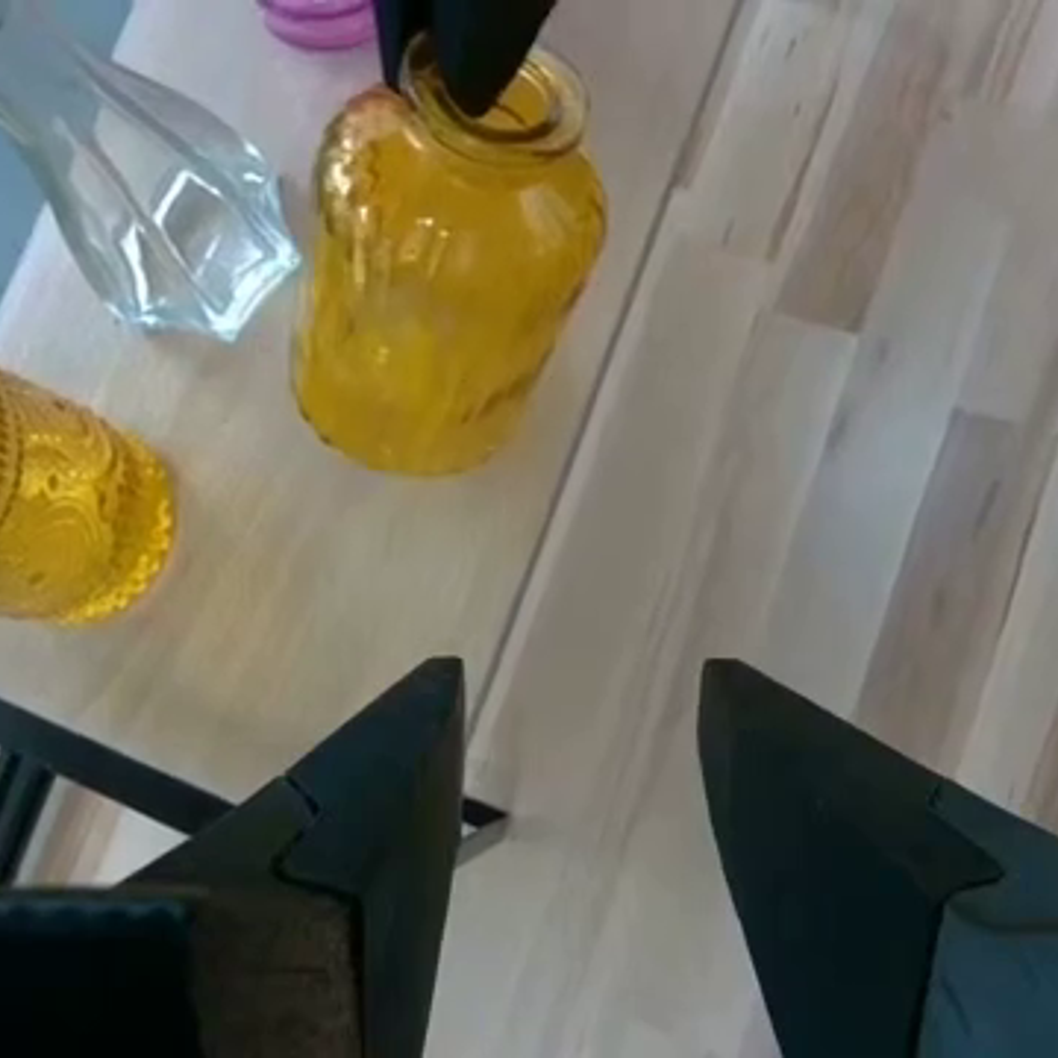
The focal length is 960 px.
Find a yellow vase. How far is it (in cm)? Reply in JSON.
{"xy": [459, 195], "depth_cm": 17.8}
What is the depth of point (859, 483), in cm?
39.7
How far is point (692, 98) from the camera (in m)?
0.282
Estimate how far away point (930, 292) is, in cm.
40.6
